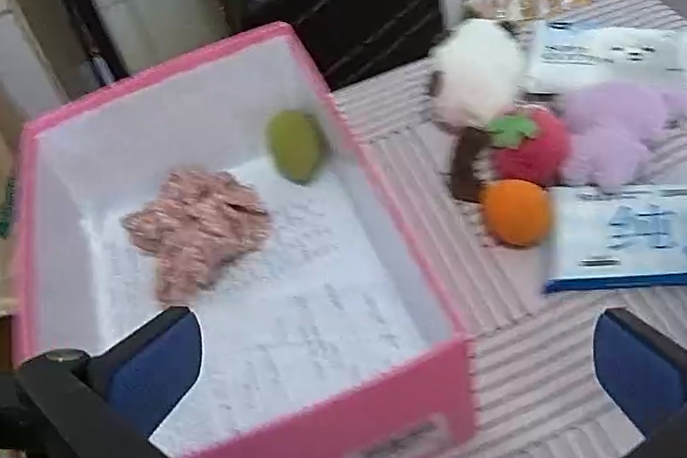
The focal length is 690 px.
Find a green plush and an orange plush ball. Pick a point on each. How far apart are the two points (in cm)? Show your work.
Green plush: pixel (296, 145), depth ≈ 49.3 cm
Orange plush ball: pixel (516, 212), depth ≈ 41.7 cm
Offset across the image ≈ 15.2 cm
Depth offset = 49.3 - 41.7 = 7.6 cm
Distance = √(offset across the image² + depth offset²) = √(15.2² + 7.6²) = 17.0 cm
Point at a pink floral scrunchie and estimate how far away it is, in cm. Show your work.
Location: (196, 225)
Edges: (153, 259), (247, 185)
Apparent size = √((247 - 153)² + (259 - 185)²) = 120 px
Physical size ≈ 8.3 cm
Distance = focal length · physical size / apparent size = 690 · 8.3 / 120 = 47.7 cm
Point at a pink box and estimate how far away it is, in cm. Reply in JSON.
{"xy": [296, 450], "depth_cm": 27.0}
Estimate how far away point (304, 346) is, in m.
0.399
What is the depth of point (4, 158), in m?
1.128
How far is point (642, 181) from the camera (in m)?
0.454
